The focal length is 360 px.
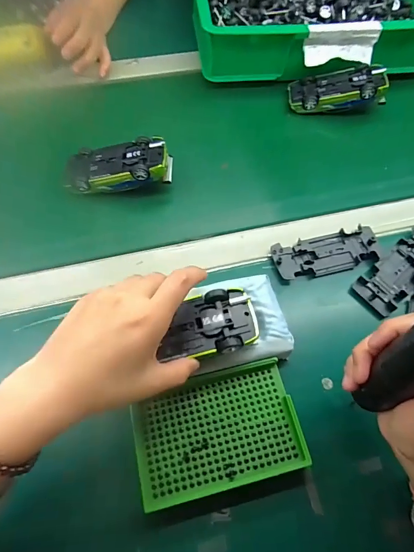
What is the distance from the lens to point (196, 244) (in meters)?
0.400

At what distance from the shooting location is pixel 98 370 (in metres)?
0.222

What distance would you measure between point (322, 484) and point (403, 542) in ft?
0.234

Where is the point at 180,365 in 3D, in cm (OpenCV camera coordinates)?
(-2.1, 6.9, 27.2)

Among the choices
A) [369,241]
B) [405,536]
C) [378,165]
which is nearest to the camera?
[405,536]

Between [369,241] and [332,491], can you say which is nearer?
[332,491]

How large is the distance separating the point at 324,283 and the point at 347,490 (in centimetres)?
19.8

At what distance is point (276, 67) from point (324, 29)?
0.076m

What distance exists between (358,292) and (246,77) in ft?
1.188

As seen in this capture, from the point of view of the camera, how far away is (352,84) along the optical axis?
1.611 ft

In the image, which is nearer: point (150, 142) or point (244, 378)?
point (244, 378)

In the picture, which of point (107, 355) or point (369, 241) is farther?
point (369, 241)

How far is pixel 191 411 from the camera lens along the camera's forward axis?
31.5cm

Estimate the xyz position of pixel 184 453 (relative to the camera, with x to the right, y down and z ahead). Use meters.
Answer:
(-0.019, 0.150, 0.299)

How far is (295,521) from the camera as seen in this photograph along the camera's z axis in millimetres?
287

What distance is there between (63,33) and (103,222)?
26.0cm

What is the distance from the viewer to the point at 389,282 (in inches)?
15.06

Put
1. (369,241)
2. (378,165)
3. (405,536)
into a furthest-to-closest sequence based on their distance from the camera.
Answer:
(378,165)
(369,241)
(405,536)

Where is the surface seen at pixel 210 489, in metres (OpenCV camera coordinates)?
(0.003, 0.173, 0.287)

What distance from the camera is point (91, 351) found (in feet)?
0.737

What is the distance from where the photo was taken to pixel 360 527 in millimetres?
289

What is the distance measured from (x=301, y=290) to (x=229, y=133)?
26.6 centimetres

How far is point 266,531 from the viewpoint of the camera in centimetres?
28.5
